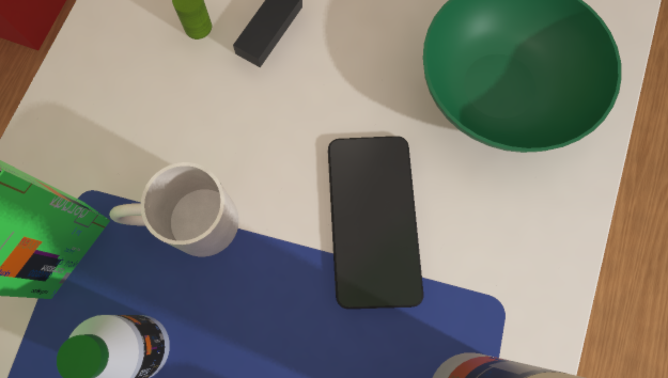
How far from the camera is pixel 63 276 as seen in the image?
1.403ft

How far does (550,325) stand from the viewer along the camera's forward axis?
449 millimetres

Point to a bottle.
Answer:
(112, 352)

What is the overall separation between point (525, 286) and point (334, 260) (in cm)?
17.0

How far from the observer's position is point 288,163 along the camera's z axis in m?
0.474

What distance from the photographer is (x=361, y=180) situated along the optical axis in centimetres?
46.4

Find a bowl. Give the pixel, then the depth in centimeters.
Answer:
(522, 64), 50.6 centimeters

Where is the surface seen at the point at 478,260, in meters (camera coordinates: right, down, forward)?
(0.128, 0.064, 0.460)

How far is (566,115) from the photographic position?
47.7 cm

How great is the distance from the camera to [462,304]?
1.473ft

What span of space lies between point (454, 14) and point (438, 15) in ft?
0.098

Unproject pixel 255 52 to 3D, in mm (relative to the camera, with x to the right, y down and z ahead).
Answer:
(-78, -135, 482)

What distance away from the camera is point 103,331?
336 millimetres

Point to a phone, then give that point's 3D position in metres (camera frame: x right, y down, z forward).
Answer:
(374, 223), at (0.036, 0.031, 0.455)

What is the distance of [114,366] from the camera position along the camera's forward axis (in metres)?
0.331
